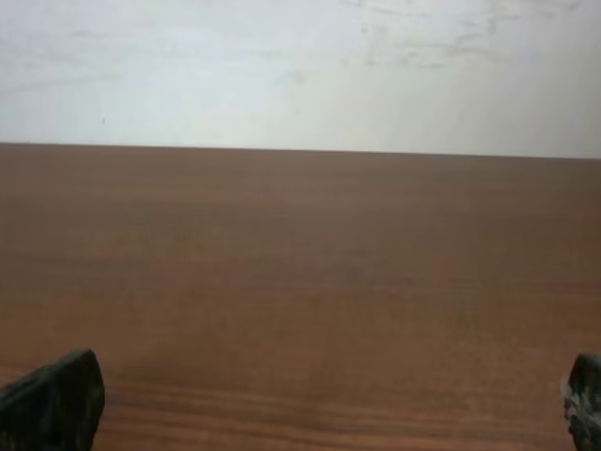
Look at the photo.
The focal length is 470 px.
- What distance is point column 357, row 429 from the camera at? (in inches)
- Looks like 10.9 in.
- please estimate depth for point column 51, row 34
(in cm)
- Close to 59.7 cm.
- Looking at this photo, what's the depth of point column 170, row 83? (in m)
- It's 0.609 m away.
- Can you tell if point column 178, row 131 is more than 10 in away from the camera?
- Yes
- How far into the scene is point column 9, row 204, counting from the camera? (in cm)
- I'd estimate 53.0 cm.
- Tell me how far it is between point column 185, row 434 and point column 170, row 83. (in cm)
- I get 45.6 cm.
